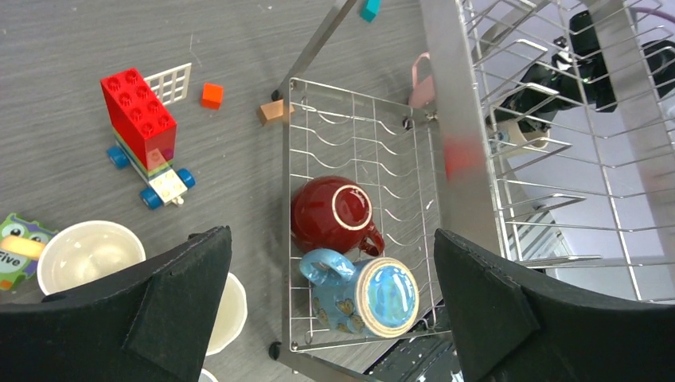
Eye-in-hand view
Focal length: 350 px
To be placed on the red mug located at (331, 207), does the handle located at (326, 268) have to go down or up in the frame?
Up
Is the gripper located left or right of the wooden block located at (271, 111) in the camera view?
Right
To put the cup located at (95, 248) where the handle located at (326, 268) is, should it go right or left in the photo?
Right
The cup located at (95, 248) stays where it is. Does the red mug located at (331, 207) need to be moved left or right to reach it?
Left
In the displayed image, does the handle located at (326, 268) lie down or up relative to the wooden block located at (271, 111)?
Down
